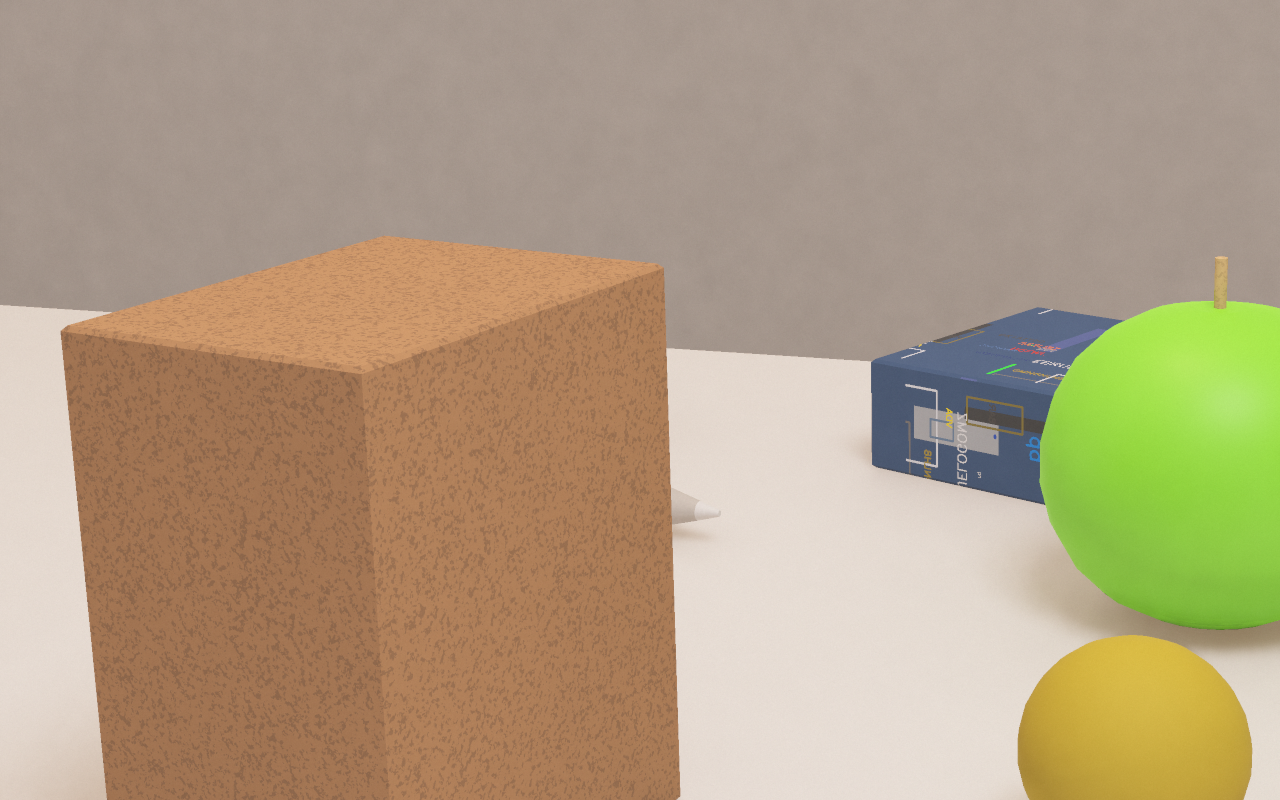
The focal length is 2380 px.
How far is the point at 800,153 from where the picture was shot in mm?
3694

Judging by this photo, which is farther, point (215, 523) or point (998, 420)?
point (998, 420)

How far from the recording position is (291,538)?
0.343m

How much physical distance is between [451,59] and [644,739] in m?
3.573

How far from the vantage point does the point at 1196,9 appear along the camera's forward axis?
11.115 feet

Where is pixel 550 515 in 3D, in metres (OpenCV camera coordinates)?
(-0.014, 0.018, 0.371)

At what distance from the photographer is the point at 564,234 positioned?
12.804 ft

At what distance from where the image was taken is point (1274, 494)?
0.451 metres

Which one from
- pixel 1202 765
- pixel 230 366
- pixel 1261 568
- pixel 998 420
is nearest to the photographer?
pixel 230 366

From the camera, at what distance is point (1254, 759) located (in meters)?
0.423

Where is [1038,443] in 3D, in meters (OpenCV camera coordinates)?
(0.094, 0.010, 0.565)

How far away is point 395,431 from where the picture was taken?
336 millimetres

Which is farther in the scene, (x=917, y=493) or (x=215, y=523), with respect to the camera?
(x=917, y=493)

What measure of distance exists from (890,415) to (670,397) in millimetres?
97

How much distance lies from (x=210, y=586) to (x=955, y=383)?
266 mm

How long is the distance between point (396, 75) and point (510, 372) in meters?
3.661

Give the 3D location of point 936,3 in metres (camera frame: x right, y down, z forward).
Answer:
(0.441, -0.589, 3.544)

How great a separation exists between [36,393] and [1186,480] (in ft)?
1.240

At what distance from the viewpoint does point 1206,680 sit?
1.225 feet

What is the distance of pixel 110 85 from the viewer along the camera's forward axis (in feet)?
13.799

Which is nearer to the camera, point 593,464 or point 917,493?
point 593,464

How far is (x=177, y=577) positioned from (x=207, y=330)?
0.038m

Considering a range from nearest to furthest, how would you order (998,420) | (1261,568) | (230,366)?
(230,366)
(1261,568)
(998,420)
